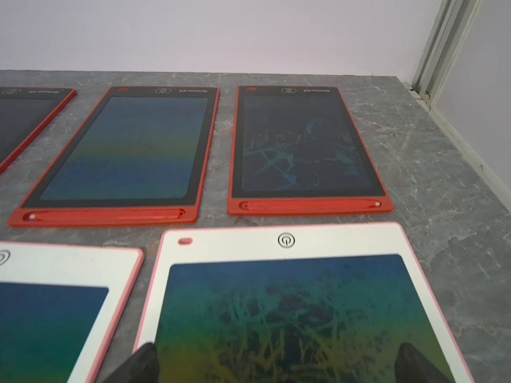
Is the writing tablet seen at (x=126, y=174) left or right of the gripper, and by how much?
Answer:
14.1 cm left
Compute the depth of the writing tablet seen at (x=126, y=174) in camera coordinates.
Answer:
25.3 cm
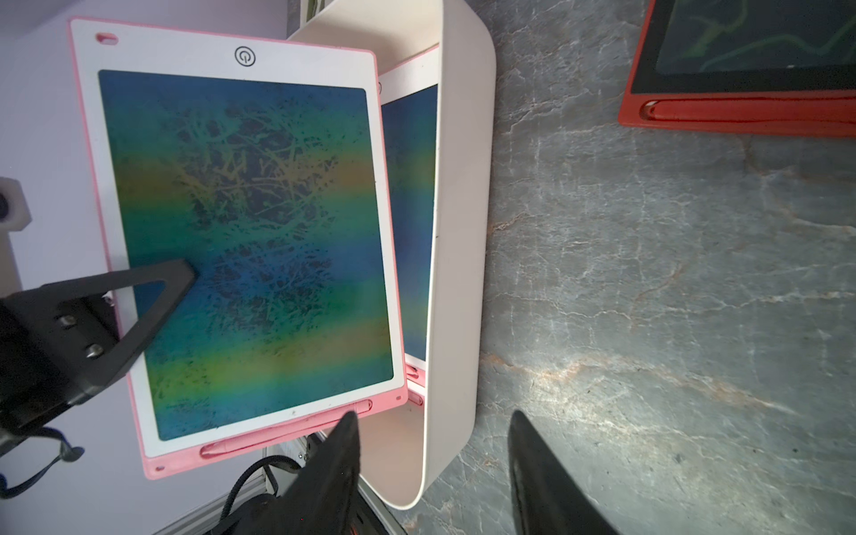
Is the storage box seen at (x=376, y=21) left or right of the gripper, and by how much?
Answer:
4.6 cm left
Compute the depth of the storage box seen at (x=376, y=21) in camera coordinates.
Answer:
24.2 cm
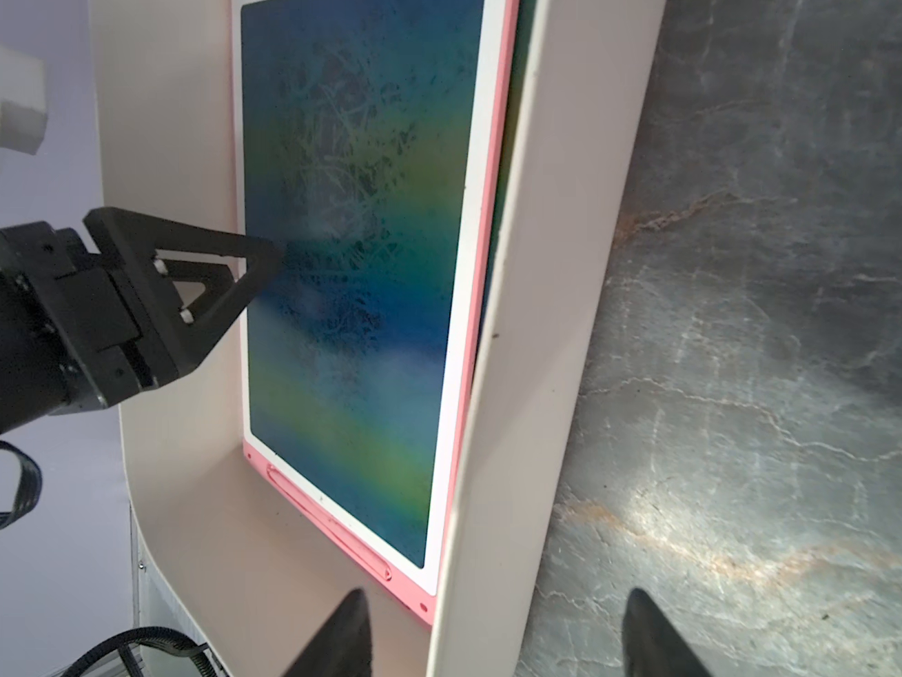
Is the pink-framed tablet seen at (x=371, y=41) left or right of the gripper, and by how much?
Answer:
4.9 cm left
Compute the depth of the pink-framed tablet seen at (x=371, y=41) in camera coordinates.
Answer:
18.1 cm
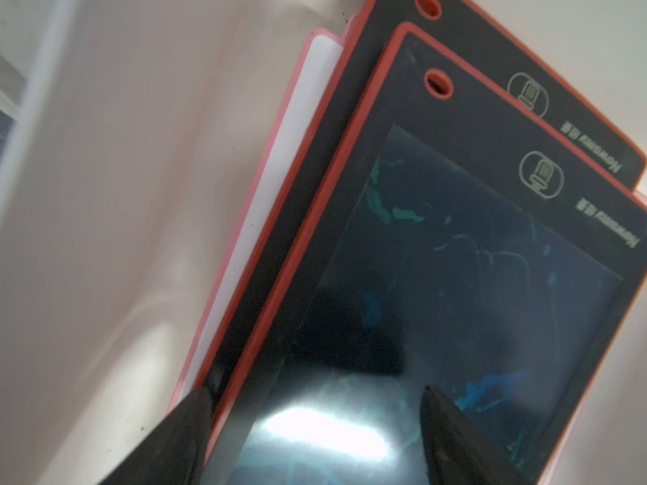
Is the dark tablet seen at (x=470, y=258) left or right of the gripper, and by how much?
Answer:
6.0 cm right
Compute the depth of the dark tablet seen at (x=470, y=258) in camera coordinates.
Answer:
10.4 cm
